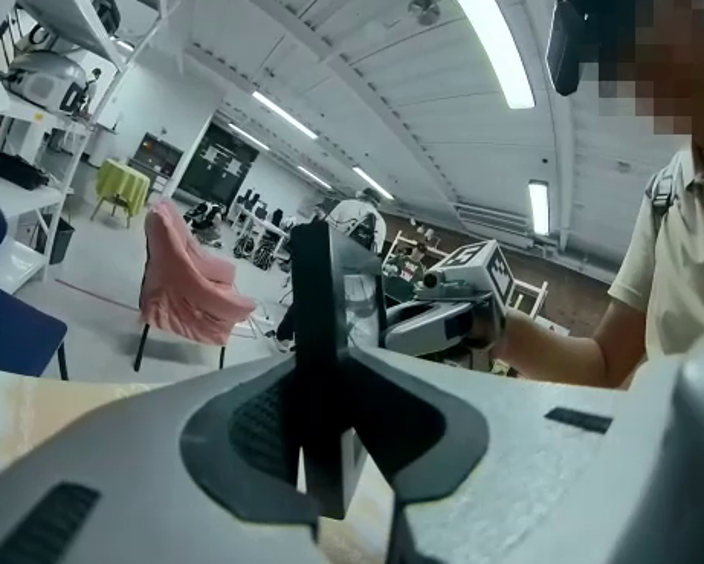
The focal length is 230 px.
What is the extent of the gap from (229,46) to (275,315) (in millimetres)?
3600

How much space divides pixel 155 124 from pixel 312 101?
290.6 centimetres

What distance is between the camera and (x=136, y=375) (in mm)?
906

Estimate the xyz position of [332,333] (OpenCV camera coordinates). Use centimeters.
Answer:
(-0.8, 2.2, 9.6)

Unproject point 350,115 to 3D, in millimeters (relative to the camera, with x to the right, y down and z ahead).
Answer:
(30, -2260, 2646)

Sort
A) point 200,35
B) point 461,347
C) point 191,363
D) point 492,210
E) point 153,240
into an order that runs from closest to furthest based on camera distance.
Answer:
point 461,347, point 153,240, point 191,363, point 200,35, point 492,210

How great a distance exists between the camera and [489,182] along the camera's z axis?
275.3cm

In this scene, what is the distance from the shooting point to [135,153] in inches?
101.21

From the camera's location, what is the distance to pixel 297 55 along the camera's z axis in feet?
5.79

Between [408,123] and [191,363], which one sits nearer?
[191,363]

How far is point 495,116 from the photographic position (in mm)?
1664

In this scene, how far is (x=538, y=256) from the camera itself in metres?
3.25

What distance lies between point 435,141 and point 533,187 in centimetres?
128.8

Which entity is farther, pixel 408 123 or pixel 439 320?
pixel 408 123

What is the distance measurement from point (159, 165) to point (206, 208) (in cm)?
152.4

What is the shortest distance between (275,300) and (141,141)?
3719mm

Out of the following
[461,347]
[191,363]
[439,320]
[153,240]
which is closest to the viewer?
[439,320]

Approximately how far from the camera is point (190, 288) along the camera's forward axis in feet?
3.09

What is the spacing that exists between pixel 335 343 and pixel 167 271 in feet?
3.76

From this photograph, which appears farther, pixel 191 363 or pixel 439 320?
pixel 191 363

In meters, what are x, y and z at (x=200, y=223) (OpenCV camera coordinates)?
(-2.322, -0.831, 3.014)

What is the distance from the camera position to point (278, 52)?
177.0cm

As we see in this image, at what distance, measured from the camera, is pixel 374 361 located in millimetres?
98
